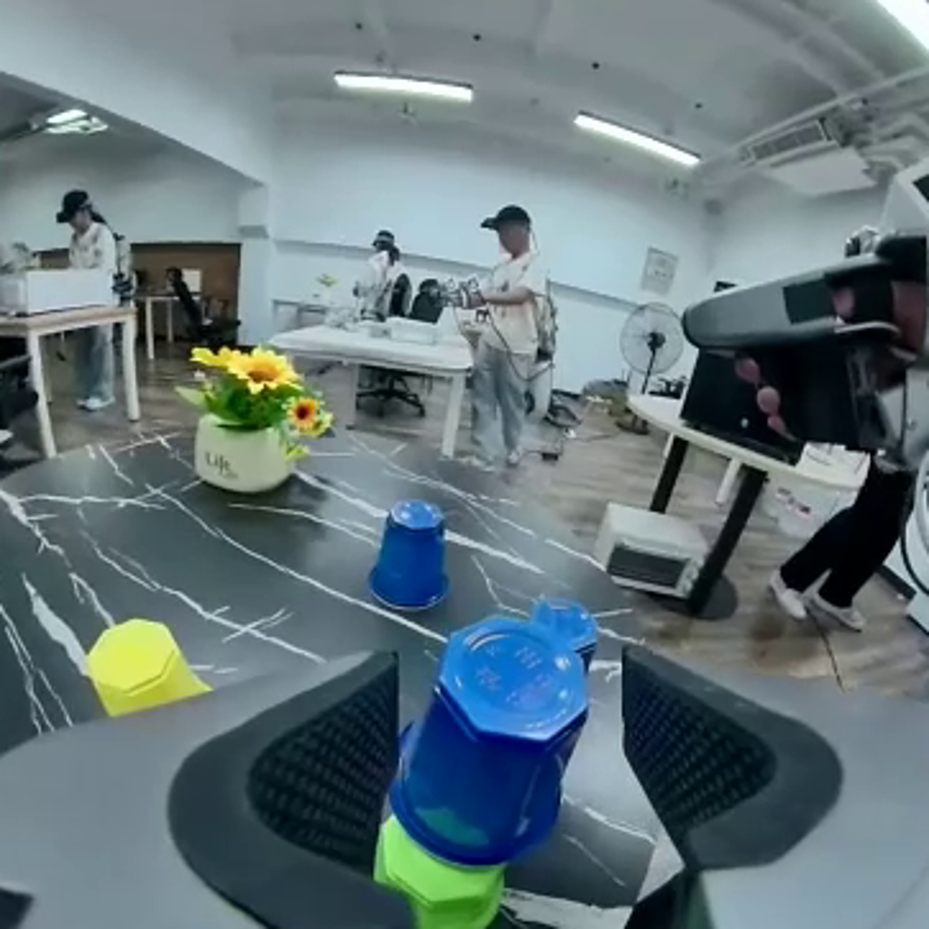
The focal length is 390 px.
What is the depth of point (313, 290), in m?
4.407
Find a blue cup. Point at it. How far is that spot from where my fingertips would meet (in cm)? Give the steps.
Where the fingertips would meet: pixel (536, 643), depth ≈ 11.0 cm
Blue cup: pixel (410, 574), depth ≈ 32.4 cm
Ahead = object depth − fingertip depth = 32.4 − 11.0 = 21.4 cm
Right of the fingertips ≈ -9.4 cm
Down from the fingertips ≈ 4.2 cm
Total distance = √(ahead² + right² + down²) = √(21.4² + (-9.4)² + 4.2²) = 23.7 cm
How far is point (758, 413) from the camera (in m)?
1.109
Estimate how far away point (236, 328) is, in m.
4.239
